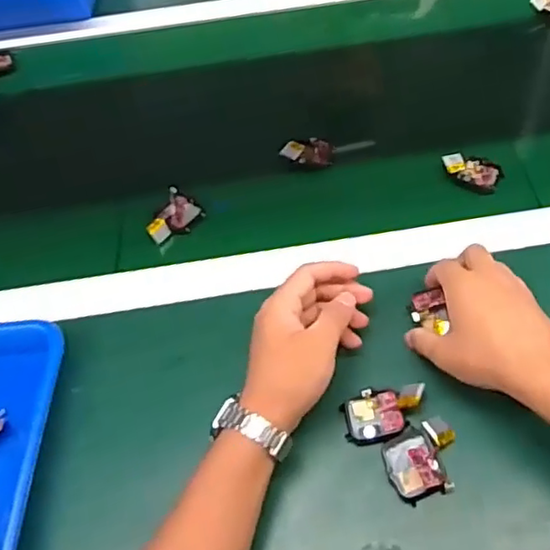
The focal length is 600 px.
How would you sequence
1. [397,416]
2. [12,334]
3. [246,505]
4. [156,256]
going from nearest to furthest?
1. [246,505]
2. [397,416]
3. [12,334]
4. [156,256]

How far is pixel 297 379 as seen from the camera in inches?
16.68

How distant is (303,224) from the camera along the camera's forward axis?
24.22 inches

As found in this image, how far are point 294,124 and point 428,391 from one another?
51.1 centimetres

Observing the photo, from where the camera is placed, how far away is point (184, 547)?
1.281ft

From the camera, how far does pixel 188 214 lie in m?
0.59

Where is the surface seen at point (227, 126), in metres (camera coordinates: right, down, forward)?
(-0.063, -0.205, 0.823)

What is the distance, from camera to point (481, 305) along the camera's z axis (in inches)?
15.90

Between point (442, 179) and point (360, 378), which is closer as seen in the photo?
point (360, 378)

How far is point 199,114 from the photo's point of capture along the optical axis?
80.6cm

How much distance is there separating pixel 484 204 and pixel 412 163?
8.3cm

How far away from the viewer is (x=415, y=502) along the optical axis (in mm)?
423

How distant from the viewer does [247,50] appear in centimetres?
79.2

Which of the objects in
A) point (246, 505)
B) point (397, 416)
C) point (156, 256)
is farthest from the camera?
point (156, 256)

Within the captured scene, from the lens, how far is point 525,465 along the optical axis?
426mm

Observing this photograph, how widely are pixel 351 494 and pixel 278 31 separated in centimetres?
60.8

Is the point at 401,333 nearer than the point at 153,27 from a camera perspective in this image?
Yes

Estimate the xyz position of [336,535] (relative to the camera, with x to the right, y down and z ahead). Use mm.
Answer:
(44, 177, 420)

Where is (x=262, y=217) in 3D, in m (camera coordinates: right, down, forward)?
(-0.012, -0.059, 0.612)

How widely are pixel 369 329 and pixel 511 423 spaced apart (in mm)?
132

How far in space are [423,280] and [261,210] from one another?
19.2cm

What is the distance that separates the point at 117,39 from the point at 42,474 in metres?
0.51
